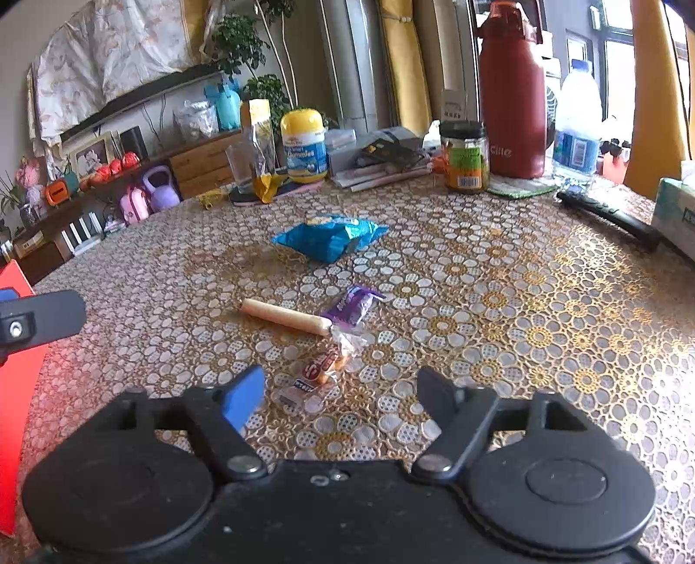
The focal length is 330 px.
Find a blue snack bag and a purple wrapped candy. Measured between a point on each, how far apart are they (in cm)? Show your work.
Blue snack bag: at (332, 237), depth ≈ 26.1 cm
Purple wrapped candy: at (354, 306), depth ≈ 22.1 cm
Offset in the image plane ≈ 5.7 cm
Depth offset = 26.1 − 22.1 = 4.0 cm
Straight-line distance = √(offset in the image plane² + depth offset²) = √(5.7² + 4.0²) = 7.0 cm
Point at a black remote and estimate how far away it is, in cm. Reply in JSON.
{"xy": [608, 214], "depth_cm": 26.5}
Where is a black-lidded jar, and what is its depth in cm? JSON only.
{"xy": [464, 158], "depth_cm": 33.6}
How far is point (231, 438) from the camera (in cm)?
6.4
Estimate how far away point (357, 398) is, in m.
0.175
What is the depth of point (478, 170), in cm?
34.2
